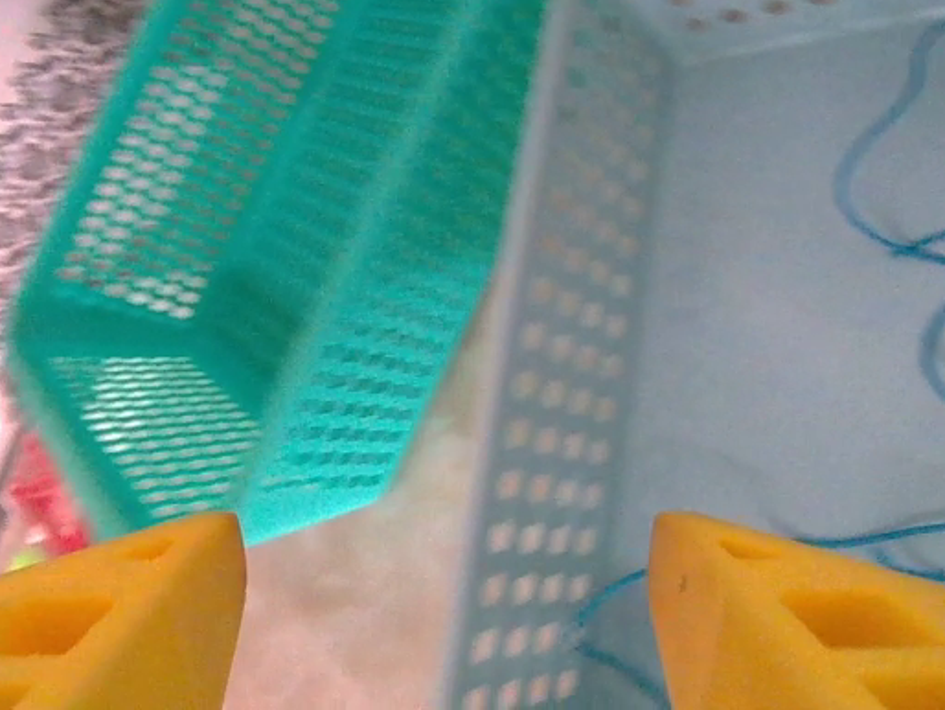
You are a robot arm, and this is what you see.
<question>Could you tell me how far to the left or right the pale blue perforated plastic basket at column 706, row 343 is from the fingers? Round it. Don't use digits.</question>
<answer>Nine centimetres right</answer>
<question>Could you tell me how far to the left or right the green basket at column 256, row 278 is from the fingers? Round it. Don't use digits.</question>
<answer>Eleven centimetres left</answer>
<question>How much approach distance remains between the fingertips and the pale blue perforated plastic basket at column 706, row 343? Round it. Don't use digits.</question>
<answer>Fifteen centimetres</answer>
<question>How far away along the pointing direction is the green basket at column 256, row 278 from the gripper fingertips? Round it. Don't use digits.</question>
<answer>Thirty-three centimetres</answer>
